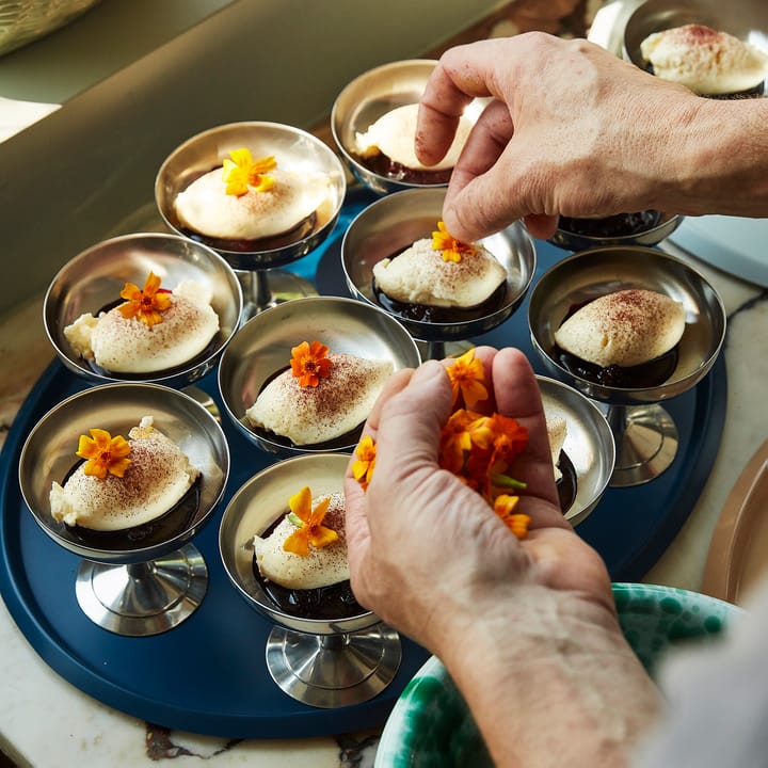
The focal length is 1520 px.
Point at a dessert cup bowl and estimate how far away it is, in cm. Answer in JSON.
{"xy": [293, 637], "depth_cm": 63.2}
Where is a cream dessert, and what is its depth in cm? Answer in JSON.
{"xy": [250, 198], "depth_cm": 74.9}
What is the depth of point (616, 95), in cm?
59.2
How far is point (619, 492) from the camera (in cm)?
68.9
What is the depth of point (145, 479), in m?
0.631
